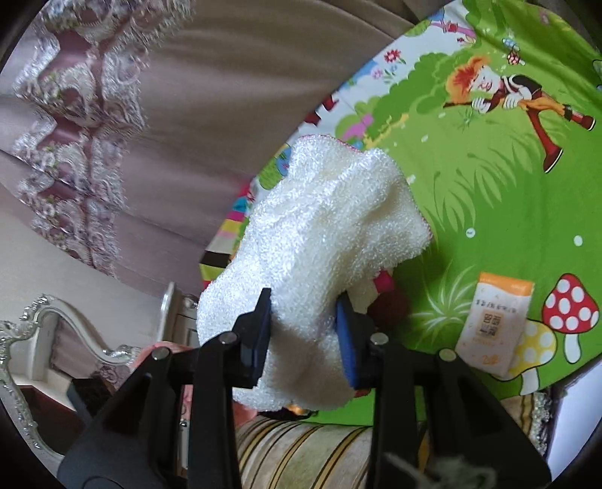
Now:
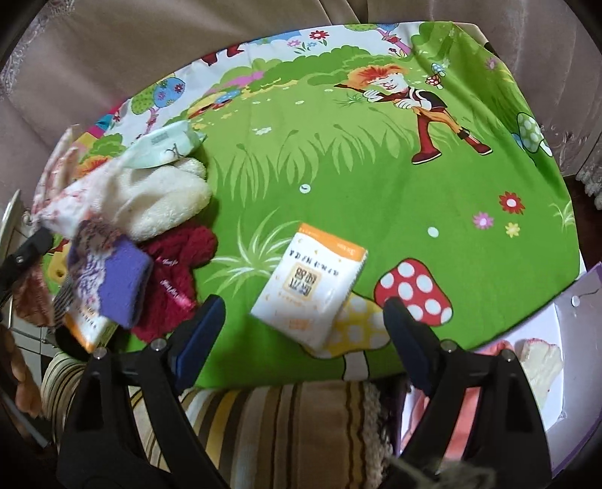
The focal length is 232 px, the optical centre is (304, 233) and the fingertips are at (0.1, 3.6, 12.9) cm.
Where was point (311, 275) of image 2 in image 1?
[496, 317]
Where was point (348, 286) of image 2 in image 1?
[524, 318]
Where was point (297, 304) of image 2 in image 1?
[488, 343]
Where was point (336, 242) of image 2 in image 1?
[510, 283]
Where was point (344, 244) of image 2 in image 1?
[517, 283]
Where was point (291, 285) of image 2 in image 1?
[481, 330]
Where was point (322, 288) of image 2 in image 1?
[505, 326]
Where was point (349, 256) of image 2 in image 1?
[521, 293]
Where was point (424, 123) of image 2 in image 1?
[535, 119]
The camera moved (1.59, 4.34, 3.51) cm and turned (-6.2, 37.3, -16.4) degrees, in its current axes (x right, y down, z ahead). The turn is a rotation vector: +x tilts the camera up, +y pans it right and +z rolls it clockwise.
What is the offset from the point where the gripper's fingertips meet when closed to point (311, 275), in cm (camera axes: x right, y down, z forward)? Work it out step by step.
Same point in image 1: (496, 317)
Lens distortion: too large to triangulate
Estimated depth ~ 14.8 cm
Right of the camera = (x - centre x) * depth / focal length = (311 - 304) * 14.8 / 232 = 0.4 cm
Down from the camera = (y - centre y) * depth / focal length = (275 - 233) * 14.8 / 232 = 2.7 cm
From the fingertips = (right, down, depth) - fingertips = (0.4, 2.7, 14.8) - (0.1, 3.6, 12.9) = (0.3, -0.9, 1.9) cm
Would the fingertips close on that exact spot? no
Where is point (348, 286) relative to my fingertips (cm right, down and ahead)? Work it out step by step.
Same point in image 1: (524, 318)
Lens distortion: too large to triangulate
Estimated depth ~ 14.3 cm
Right of the camera ~ 2.8 cm
Down from the camera ~ 3.4 cm
From the fingertips = (right, down, depth) - fingertips = (2.8, 3.4, 14.3) - (0.1, 3.6, 12.9) = (2.7, -0.2, 1.4) cm
Would the fingertips close on that exact spot? maybe
